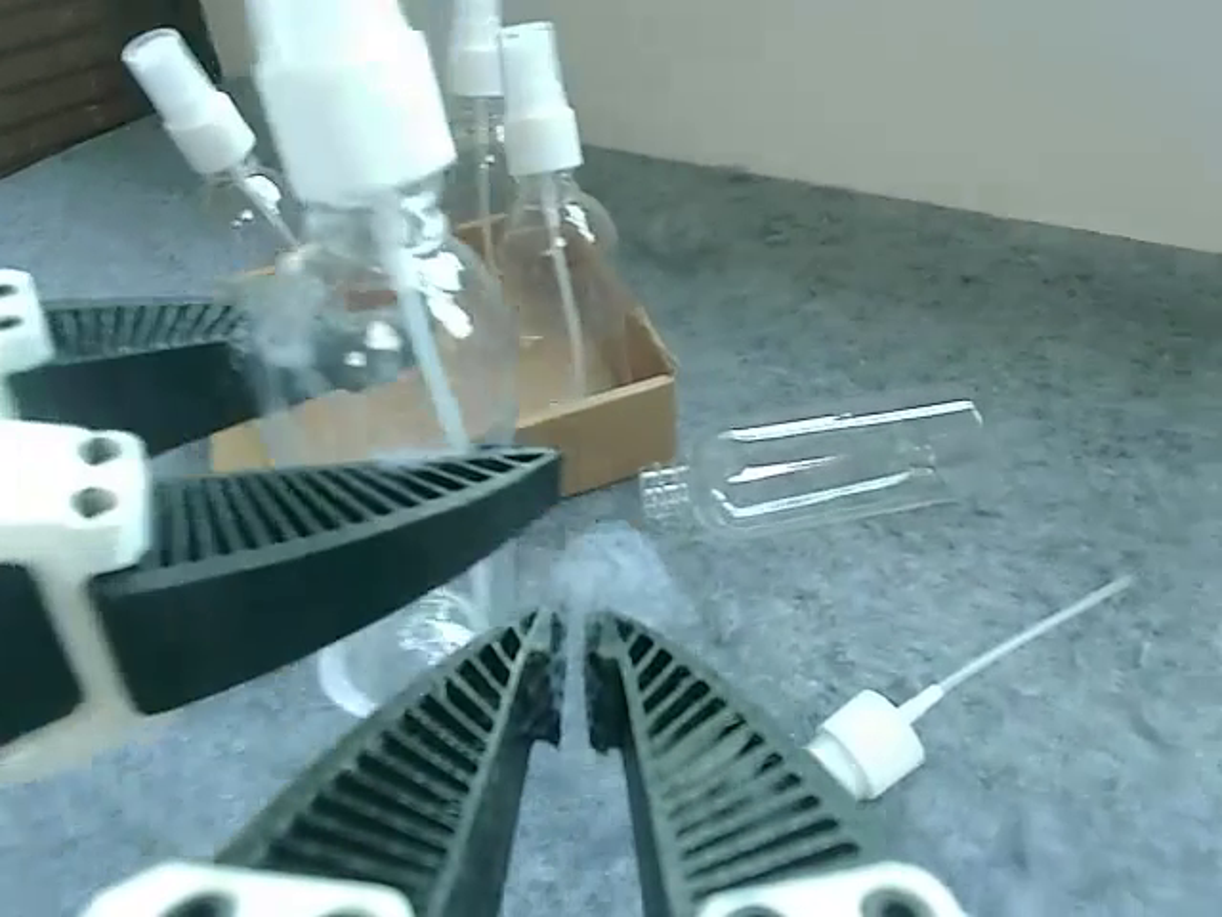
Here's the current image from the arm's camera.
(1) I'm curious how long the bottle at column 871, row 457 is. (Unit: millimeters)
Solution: 129 millimetres
